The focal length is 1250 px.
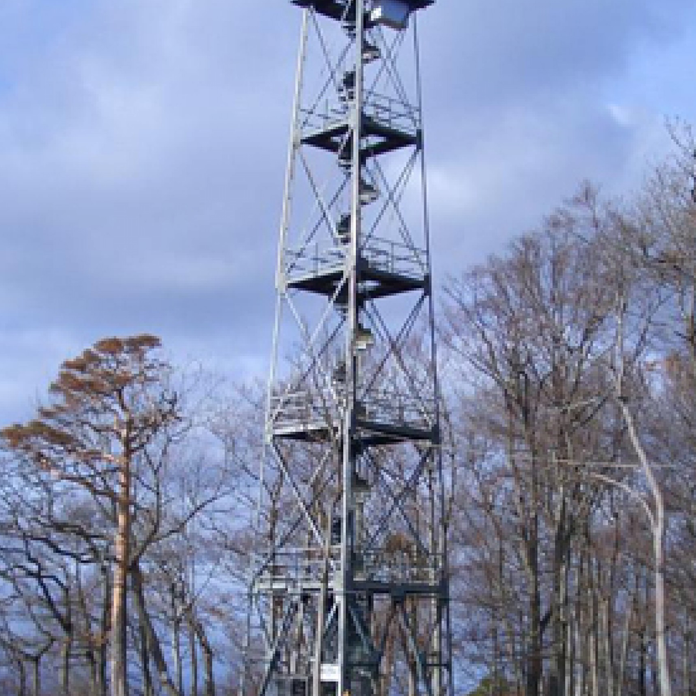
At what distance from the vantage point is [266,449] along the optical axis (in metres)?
34.7

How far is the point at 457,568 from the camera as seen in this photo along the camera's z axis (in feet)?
130

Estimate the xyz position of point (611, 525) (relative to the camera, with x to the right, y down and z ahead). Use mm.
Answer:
(8436, 5707, 40164)

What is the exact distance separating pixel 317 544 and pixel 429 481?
15.6 feet

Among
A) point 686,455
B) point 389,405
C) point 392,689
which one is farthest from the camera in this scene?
point 392,689

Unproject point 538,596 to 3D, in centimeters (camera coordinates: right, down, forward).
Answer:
(527, 687, 3462)

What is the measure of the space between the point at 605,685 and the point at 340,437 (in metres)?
22.6

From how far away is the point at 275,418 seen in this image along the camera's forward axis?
102ft

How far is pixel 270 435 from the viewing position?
30699mm

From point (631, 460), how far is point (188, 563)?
14.5m

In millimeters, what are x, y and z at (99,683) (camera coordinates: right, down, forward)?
(-7977, 10745, 40233)

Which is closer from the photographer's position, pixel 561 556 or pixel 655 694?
pixel 561 556

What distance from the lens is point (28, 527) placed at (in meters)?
37.6

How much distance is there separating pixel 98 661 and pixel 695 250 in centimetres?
2458

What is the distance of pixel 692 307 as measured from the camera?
89.2 feet

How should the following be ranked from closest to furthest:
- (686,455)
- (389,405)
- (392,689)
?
(389,405) → (686,455) → (392,689)

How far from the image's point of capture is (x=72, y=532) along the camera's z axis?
3655 centimetres

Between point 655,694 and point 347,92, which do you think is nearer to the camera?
point 347,92

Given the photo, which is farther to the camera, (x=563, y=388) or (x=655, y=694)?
(x=655, y=694)

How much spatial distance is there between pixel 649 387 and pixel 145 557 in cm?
1655

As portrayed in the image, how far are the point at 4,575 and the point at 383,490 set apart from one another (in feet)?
38.3

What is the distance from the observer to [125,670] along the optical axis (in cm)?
3694

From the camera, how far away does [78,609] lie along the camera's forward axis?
136 feet
